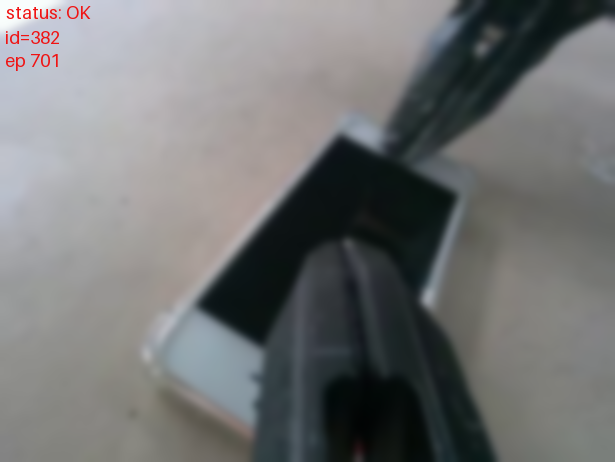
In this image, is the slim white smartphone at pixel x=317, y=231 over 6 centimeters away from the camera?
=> Yes.
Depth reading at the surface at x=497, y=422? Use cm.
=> 10.0 centimeters.
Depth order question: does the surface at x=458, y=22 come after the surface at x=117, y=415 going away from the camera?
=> Yes.
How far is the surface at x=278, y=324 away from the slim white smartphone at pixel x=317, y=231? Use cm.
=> The distance is about 5.0 centimeters.
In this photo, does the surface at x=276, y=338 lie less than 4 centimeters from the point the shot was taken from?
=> No.
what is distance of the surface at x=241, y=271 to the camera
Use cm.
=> The surface at x=241, y=271 sits about 10.6 centimeters away.
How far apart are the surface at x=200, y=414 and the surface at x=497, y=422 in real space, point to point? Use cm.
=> About 7.7 centimeters.
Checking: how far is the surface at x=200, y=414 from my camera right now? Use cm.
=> I'd say 8.9 centimeters.
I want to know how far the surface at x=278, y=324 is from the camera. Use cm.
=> 7.3 centimeters.
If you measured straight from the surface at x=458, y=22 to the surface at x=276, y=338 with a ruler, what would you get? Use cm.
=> Somewhere around 10.5 centimeters.
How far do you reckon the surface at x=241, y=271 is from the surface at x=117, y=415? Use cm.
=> I get 4.5 centimeters.
